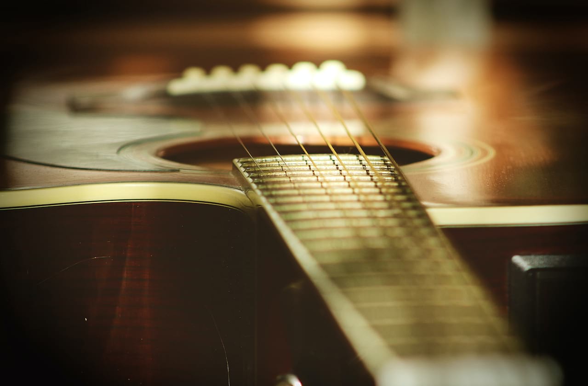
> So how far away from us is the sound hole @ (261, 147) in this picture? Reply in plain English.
The depth is 31.3 centimetres.
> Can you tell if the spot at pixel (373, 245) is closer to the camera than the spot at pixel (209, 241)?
Yes.
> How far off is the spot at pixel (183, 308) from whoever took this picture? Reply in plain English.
The depth is 25.1 centimetres.
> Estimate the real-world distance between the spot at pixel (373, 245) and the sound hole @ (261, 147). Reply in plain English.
About 11.0 centimetres.
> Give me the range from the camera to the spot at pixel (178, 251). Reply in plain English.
Close to 24.8 centimetres.
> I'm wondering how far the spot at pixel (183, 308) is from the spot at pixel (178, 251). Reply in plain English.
It's about 1.7 centimetres.
